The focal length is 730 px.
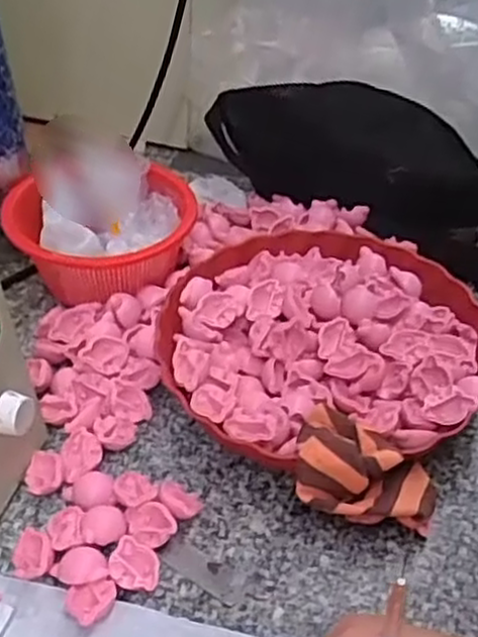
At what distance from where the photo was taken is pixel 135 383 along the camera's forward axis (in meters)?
0.548

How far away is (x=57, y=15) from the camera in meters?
0.845

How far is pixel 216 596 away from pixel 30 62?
0.704 metres

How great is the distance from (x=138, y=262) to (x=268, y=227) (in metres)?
0.165

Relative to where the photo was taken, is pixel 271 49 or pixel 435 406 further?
pixel 271 49

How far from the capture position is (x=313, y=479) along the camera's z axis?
1.495 feet

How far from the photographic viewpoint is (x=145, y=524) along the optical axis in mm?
455

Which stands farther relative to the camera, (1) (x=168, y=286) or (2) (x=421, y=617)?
(1) (x=168, y=286)

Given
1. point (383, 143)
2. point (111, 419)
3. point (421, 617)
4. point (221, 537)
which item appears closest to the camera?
point (421, 617)

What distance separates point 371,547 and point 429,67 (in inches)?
19.07

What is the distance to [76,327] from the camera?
0.586 m

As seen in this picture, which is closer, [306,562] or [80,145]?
[306,562]

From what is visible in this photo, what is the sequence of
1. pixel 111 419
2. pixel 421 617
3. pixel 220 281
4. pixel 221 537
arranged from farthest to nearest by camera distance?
pixel 220 281
pixel 111 419
pixel 221 537
pixel 421 617

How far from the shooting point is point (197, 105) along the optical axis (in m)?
0.792

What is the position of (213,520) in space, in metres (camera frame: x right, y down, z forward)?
(-0.017, 0.134, 0.473)

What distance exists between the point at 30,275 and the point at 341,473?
0.353 metres

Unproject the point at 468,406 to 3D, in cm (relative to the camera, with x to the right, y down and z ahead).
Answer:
(15.7, 6.0, 48.8)

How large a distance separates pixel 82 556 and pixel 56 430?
4.57 inches

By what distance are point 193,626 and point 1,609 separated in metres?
0.111

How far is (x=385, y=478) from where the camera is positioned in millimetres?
461

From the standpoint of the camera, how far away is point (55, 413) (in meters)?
0.529

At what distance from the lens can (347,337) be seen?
0.554m

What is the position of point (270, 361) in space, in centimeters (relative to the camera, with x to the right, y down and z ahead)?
(2.4, 3.4, 55.1)
